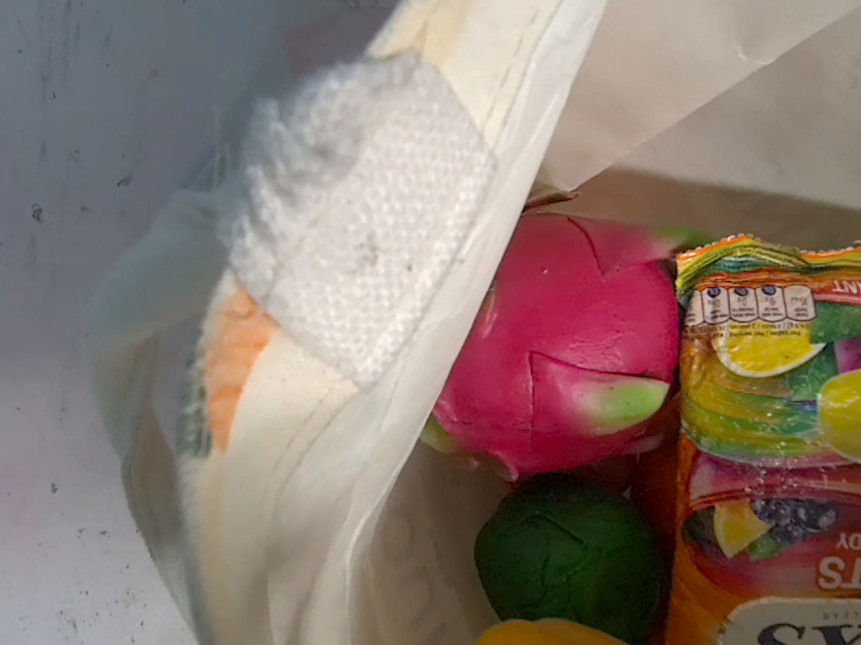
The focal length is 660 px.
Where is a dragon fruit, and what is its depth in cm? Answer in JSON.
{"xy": [552, 355], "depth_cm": 19.1}
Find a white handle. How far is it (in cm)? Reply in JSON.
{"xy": [357, 221], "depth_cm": 7.4}
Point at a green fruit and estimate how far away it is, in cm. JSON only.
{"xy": [568, 561], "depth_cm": 21.0}
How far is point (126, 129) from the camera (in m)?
0.34
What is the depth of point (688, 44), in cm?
16.4
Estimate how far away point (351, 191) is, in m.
0.07
